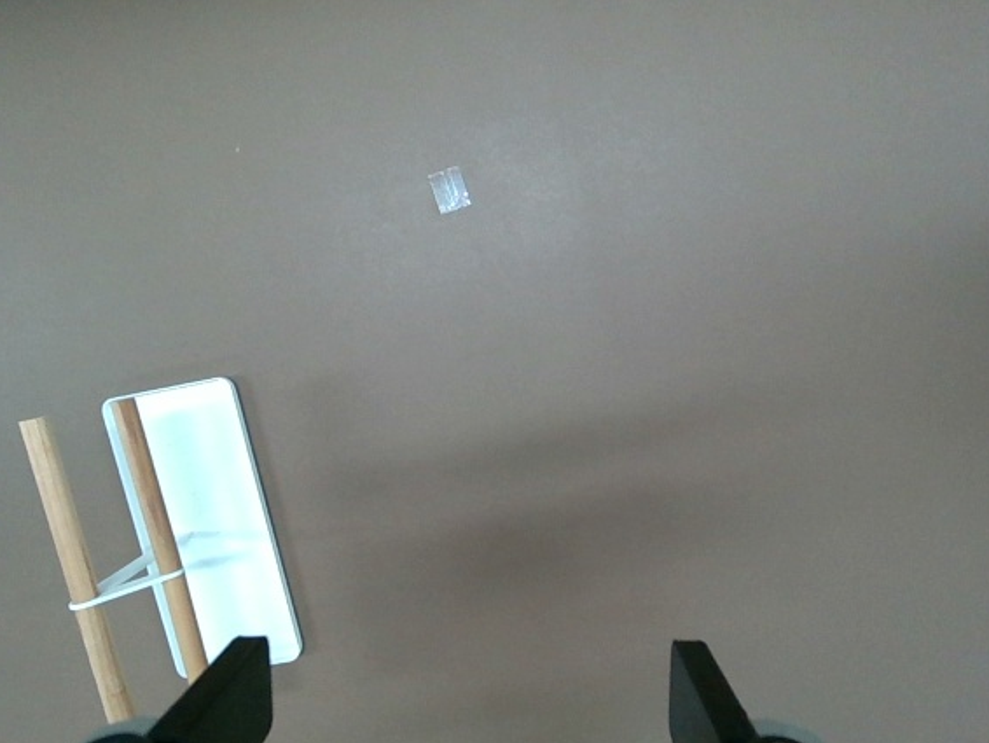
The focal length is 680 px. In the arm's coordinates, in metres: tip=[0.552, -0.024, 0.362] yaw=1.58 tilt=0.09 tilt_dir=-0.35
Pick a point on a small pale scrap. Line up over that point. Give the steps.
Small pale scrap: pixel (449, 189)
Spot straight below the gripper: (517, 397)
Error right in the picture ≈ -0.048 m
Error up in the picture ≈ 0.157 m
Picture right, in the arm's axes = (cos(yaw), sin(yaw)) = (cos(1.58), sin(1.58)) = (-0.009, 1.000)
Picture up, in the arm's axes = (-sin(yaw), cos(yaw)) = (-1.000, -0.009)
Move = error right × picture right + error up × picture up = -0.048 × (-0.009, 1.000) + 0.157 × (-1.000, -0.009) = (-0.157, -0.049) m
Target = tip + move = (0.552, -0.024) + (-0.157, -0.049) = (0.395, -0.073) m
Length of the move = √((-0.157)² + (-0.049)²) = 0.164 m
Lined up before the move (within 0.02 m)? 0.164 ≥ 0.02, so no
